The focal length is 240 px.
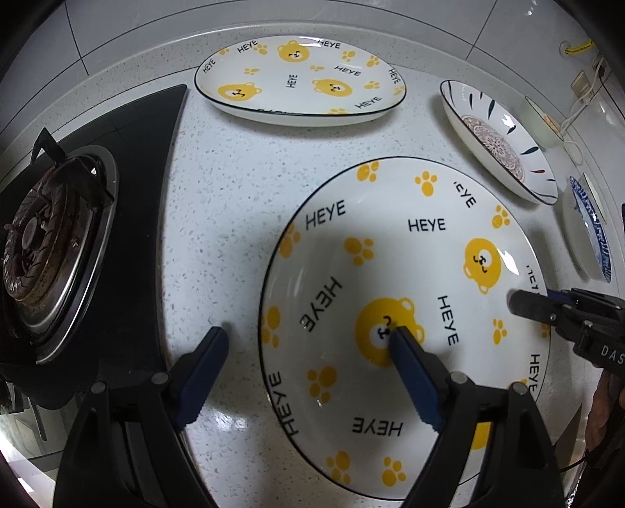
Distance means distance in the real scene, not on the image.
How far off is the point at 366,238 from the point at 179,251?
11.8cm

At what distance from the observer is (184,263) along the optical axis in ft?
0.436

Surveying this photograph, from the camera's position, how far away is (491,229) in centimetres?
16.0

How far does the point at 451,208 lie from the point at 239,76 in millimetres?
249

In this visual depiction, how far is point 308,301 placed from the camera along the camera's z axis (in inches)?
5.03

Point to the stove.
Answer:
(58,250)

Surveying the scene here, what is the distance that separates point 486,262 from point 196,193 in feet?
0.735

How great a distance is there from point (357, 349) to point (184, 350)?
0.098m

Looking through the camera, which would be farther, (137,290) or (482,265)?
(482,265)

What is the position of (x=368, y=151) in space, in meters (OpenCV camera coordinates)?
(0.048, -0.091, 0.177)

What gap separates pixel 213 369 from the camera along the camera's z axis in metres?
0.094

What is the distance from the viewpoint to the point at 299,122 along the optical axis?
0.494ft

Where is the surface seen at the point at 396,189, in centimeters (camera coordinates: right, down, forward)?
(6.2, -5.2, 15.8)

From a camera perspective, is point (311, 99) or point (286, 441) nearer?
point (286, 441)

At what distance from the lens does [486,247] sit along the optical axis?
0.157 m

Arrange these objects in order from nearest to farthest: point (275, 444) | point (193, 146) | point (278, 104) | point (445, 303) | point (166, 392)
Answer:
1. point (166, 392)
2. point (275, 444)
3. point (445, 303)
4. point (193, 146)
5. point (278, 104)

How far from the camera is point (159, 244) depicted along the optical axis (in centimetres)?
13.4

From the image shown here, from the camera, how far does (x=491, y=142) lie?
0.708 feet
